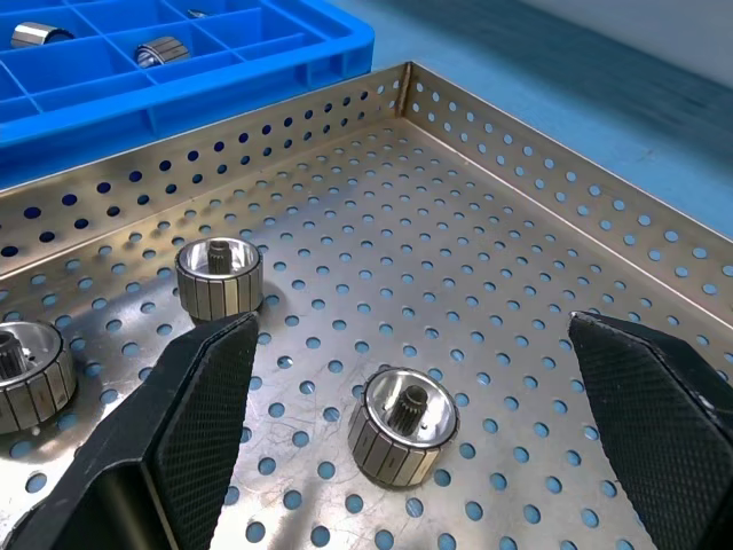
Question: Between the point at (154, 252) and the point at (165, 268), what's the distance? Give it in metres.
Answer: 0.013 m

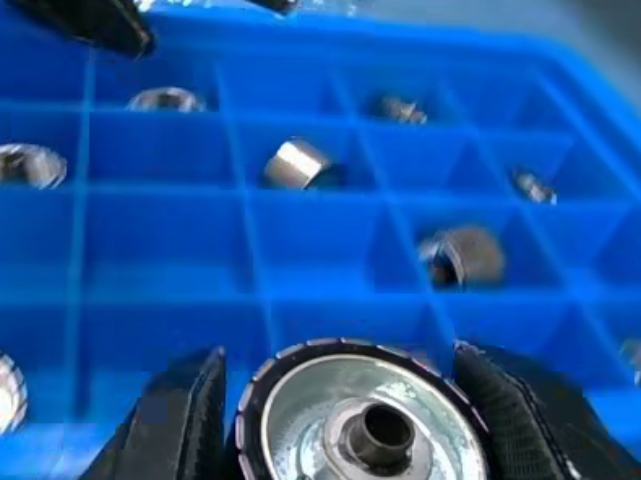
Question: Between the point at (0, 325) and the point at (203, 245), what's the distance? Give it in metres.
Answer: 0.076 m

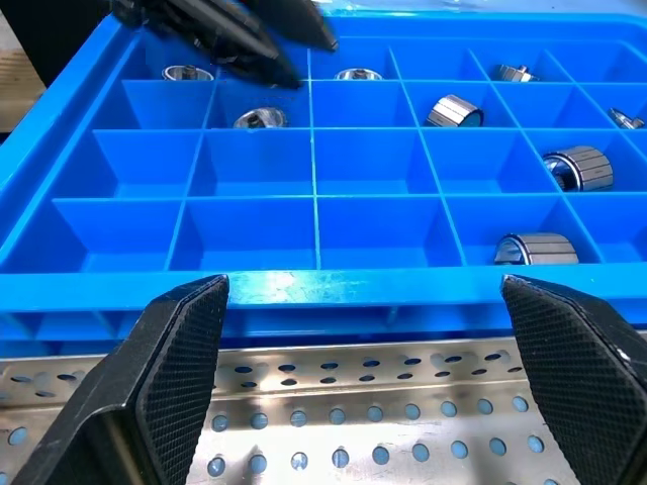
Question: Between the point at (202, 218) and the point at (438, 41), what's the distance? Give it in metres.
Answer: 0.200 m

